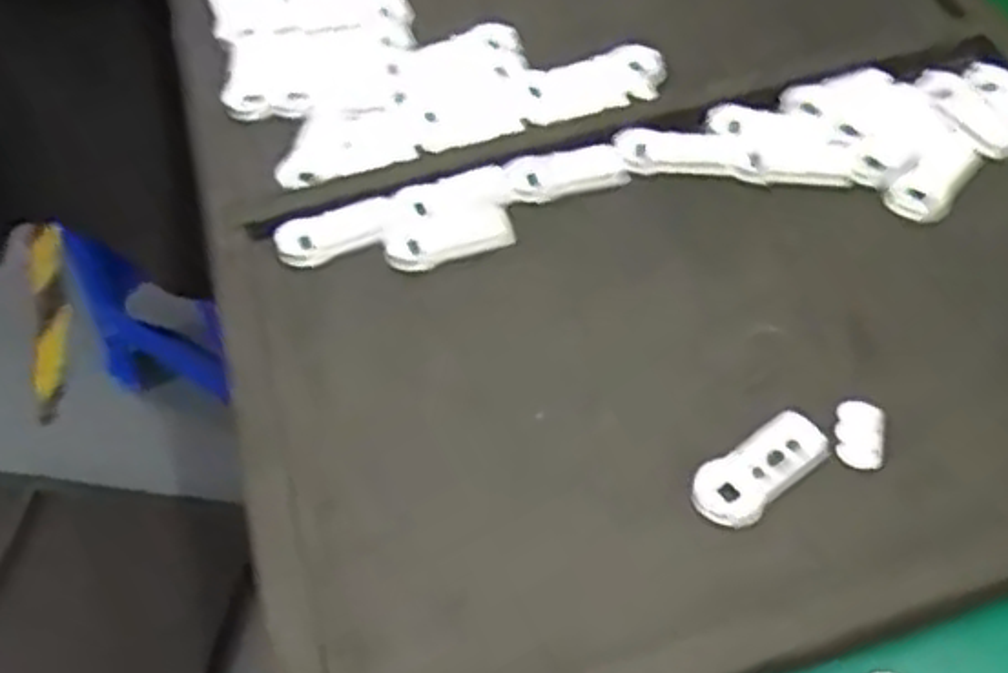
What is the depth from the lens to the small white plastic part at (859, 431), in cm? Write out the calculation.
Edge pixels: (859, 400), (859, 471)
Actual size parallel to the image plane: about 2.9 cm
Apparent size = 471 - 400 = 71 px
Focal length: about 1120 px
Depth = focal length * actual size / apparent size = 1120 * 2.9 / 71 = 45.7 cm
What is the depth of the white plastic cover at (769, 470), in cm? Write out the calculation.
Edge pixels: (703, 518), (810, 419)
Actual size parallel to the image plane: about 5.8 cm
Apparent size = sqrt((810 - 703)^2 + (518 - 419)^2) = 146 px
Depth = focal length * actual size / apparent size = 1120 * 5.8 / 146 = 44.5 cm
